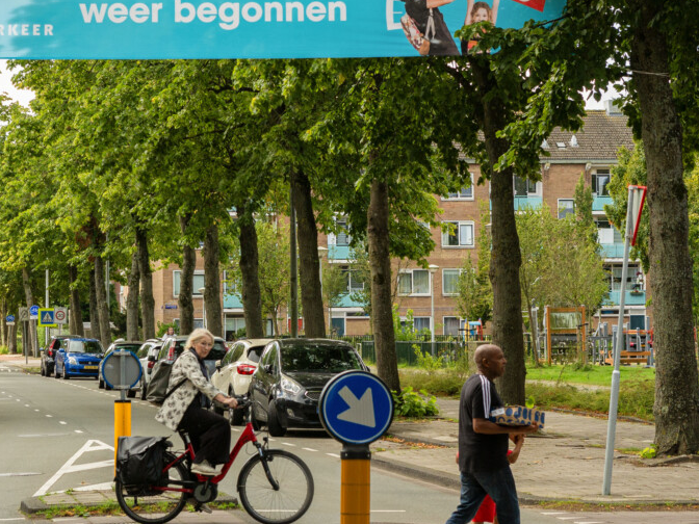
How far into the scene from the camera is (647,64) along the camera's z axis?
18.9m

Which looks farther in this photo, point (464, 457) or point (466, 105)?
point (466, 105)

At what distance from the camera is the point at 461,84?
23730mm

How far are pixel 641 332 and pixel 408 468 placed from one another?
2306 inches

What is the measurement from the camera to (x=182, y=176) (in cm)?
3270

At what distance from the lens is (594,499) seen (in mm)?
15343

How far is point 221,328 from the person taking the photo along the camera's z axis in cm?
4017

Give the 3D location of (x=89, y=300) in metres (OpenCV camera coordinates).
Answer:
(-13.97, 2.12, 75.48)

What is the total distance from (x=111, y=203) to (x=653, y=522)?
25.7 meters

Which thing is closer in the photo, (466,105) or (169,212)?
(466,105)

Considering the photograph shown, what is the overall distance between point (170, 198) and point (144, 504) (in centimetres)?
2072

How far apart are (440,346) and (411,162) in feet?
144

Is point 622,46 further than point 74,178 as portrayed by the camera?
No

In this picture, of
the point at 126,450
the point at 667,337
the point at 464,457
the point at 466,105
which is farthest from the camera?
the point at 466,105

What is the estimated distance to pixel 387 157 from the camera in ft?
80.4

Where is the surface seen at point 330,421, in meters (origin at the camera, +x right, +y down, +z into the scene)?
(-0.12, 0.94, 8.45)

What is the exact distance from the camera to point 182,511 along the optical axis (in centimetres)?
1343

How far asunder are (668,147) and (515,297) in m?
4.71

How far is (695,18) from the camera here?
18109mm

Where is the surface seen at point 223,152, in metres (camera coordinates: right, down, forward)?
(-2.95, -2.56, 32.84)

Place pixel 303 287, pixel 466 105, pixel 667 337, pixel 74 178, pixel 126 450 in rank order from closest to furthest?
pixel 126 450
pixel 667 337
pixel 466 105
pixel 303 287
pixel 74 178

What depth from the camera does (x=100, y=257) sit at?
53.3 m

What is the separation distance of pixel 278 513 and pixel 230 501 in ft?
2.01
